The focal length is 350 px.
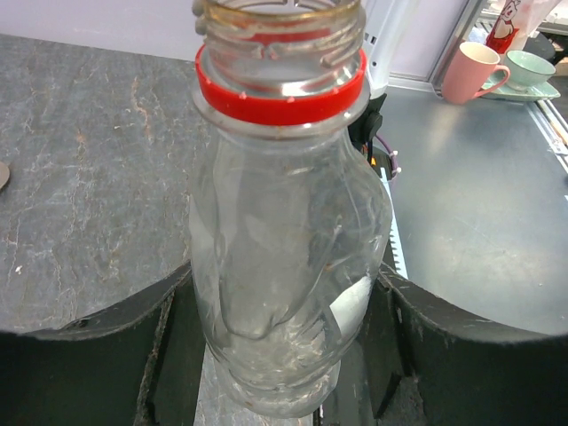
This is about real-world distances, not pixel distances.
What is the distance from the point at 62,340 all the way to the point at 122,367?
0.01m

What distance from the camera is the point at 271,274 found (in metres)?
0.08

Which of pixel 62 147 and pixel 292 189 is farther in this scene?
pixel 62 147

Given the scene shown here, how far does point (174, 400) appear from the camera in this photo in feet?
0.31

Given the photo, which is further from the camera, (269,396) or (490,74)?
(490,74)

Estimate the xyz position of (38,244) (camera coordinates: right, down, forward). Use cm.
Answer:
(-31.1, 3.7, 42.7)

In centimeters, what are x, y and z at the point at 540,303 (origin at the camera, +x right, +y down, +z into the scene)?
(34.7, 12.3, 47.6)

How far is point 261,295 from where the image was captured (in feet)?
0.28

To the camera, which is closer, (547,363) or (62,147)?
(547,363)

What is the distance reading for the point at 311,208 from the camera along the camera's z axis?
7.8 cm

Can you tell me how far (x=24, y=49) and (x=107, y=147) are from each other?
33.4cm

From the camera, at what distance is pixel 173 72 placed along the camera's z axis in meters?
0.69

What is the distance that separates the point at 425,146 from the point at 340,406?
18.97 inches

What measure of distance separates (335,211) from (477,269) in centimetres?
49.8

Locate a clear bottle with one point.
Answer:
(284,240)

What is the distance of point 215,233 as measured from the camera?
84mm

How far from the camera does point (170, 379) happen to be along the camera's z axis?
0.09 m

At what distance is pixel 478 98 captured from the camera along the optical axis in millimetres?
786
